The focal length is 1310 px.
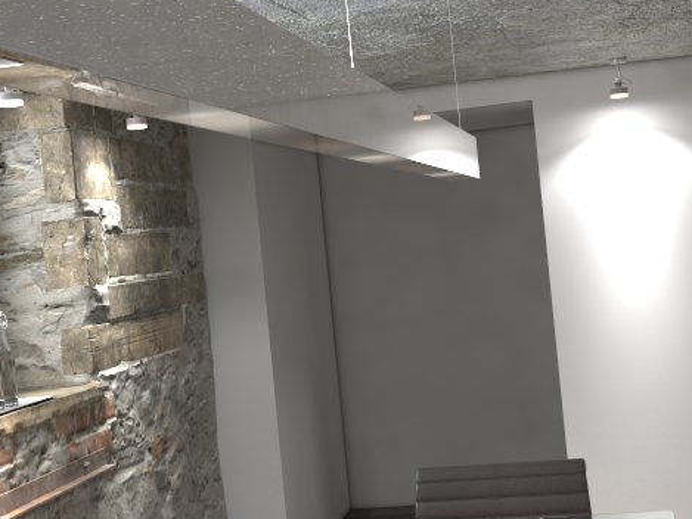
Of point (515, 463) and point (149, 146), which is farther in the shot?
point (149, 146)

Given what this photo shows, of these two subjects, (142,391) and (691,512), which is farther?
(691,512)

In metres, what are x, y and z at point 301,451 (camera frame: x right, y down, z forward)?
(-0.21, 0.93, 6.40)

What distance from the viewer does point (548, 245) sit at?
18.8ft

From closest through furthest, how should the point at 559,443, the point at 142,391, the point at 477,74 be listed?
the point at 142,391, the point at 477,74, the point at 559,443

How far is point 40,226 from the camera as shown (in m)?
4.77

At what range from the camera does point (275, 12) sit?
3.64 meters

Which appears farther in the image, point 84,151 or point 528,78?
point 528,78

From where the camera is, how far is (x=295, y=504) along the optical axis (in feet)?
20.3

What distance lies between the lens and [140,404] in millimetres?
5136

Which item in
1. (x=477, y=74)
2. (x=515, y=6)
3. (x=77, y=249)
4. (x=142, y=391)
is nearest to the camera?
(x=515, y=6)

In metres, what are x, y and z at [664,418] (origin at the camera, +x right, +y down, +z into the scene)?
(1.38, 0.69, 5.66)

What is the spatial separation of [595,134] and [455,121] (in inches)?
37.2

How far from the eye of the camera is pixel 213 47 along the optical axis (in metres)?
1.18

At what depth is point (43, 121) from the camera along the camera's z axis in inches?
186

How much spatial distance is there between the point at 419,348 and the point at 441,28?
129 inches

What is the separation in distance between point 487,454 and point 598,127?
2.26 meters

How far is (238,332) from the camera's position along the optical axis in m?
6.03

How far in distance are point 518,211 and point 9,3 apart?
644cm

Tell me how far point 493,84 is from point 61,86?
4929 mm

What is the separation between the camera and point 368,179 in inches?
286

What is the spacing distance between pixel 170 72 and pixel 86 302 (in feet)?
12.5

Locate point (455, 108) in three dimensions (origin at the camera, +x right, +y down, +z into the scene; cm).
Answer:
(49, -67, 580)
